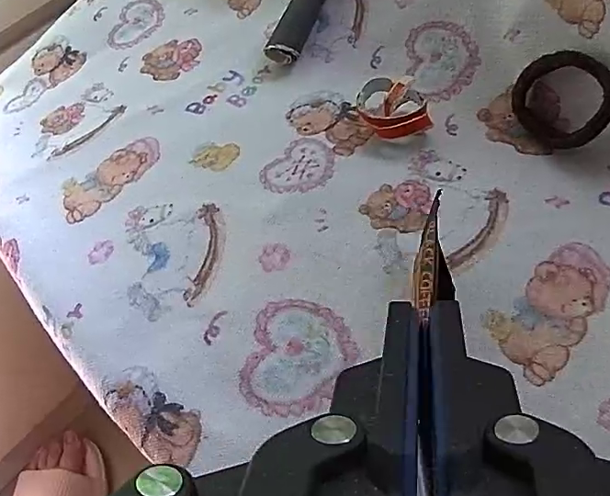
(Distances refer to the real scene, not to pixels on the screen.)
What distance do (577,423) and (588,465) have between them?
0.065m

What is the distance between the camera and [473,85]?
20.4 centimetres

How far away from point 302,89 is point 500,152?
0.087 metres

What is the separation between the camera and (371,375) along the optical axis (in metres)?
0.103

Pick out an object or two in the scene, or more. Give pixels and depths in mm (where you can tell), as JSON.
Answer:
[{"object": "dark brown ring", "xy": [564, 103]}, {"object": "dark rolled tube", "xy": [299, 11], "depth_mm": 233}]

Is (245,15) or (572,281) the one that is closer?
(572,281)

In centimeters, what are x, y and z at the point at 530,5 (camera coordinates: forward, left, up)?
(18.1, -8.1, 8.8)

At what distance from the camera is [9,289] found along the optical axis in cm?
46.1

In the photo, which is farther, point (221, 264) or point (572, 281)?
point (221, 264)

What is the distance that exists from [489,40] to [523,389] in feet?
0.445

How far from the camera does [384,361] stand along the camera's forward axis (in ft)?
0.339

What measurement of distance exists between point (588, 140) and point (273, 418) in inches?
5.26

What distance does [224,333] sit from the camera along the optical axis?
0.163 m

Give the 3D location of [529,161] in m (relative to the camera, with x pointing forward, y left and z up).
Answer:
(0.184, -0.078, 0.030)

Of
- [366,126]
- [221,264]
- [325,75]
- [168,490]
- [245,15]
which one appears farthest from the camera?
[245,15]

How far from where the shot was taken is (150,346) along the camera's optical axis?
0.165m

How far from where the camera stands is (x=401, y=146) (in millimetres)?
199

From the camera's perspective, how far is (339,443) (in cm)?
8.1
